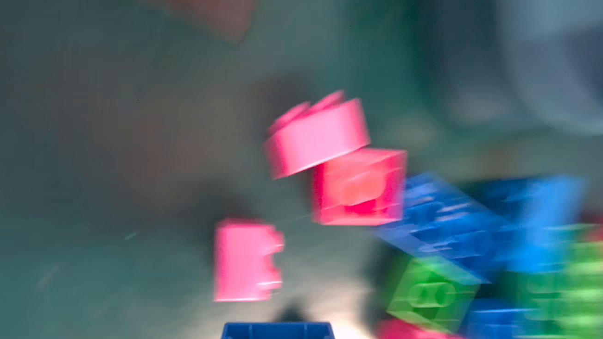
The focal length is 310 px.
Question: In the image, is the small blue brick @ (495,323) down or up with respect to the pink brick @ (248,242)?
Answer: Down.

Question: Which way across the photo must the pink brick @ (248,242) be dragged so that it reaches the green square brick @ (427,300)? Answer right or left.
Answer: Right.

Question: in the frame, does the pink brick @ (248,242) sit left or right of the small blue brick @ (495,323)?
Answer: Left.

